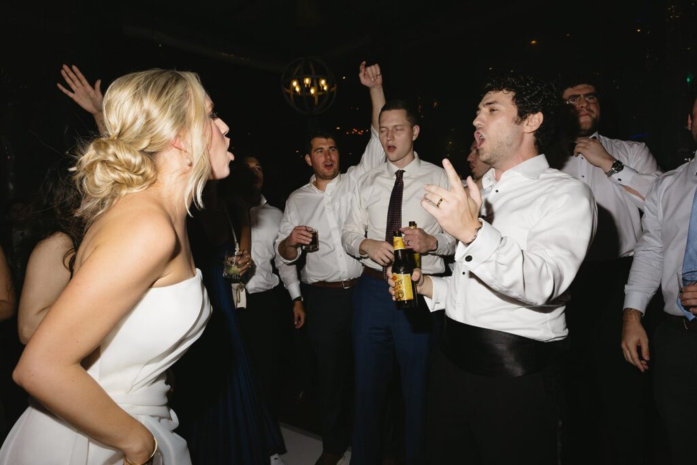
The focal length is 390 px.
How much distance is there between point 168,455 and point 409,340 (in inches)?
61.9

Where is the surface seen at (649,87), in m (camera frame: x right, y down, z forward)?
(3.09, -1.49, 4.04)

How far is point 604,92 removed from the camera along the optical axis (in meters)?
4.37

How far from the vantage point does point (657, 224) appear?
6.77 ft

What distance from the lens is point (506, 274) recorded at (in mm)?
1253

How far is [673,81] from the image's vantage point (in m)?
3.75

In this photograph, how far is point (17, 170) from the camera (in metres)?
4.66

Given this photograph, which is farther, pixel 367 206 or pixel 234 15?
pixel 234 15

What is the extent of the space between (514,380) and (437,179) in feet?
5.03

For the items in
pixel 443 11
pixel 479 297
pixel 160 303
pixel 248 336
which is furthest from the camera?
pixel 443 11

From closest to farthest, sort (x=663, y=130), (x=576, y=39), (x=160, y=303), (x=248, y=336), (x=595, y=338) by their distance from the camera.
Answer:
(x=160, y=303)
(x=595, y=338)
(x=248, y=336)
(x=663, y=130)
(x=576, y=39)

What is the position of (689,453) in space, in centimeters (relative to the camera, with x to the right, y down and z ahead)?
(146, 94, 168)

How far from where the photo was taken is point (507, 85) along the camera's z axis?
175 centimetres

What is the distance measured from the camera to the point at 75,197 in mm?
1846

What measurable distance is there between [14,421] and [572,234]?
3532 mm

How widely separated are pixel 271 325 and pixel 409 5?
5260 millimetres

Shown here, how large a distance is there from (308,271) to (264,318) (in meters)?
0.54

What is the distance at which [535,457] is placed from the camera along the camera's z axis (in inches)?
59.9

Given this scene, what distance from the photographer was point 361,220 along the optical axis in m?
2.88

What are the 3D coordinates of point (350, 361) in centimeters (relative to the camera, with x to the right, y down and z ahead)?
(3, 147, 448)

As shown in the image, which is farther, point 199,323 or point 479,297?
point 479,297

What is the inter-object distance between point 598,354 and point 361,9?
5819mm

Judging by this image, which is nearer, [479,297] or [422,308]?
[479,297]
